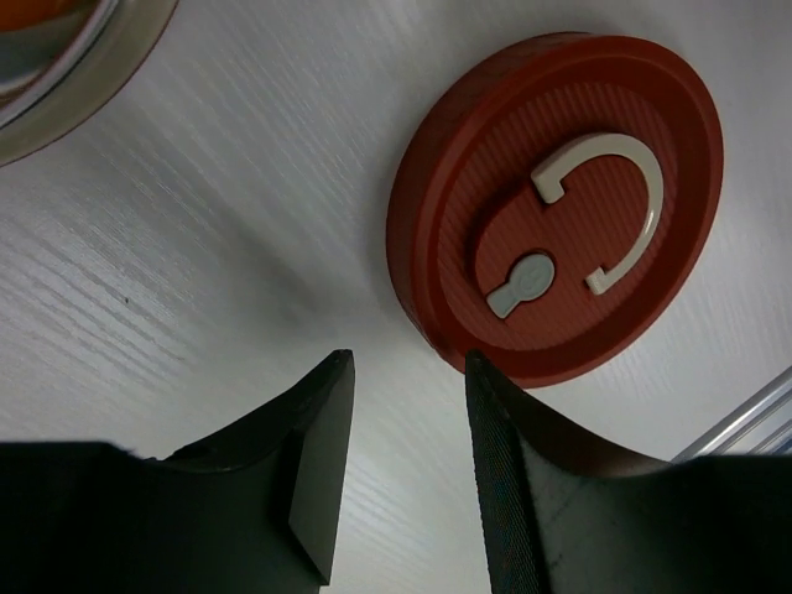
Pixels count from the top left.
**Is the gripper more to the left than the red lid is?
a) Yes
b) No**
a

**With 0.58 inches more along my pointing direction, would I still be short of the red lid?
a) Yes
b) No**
a

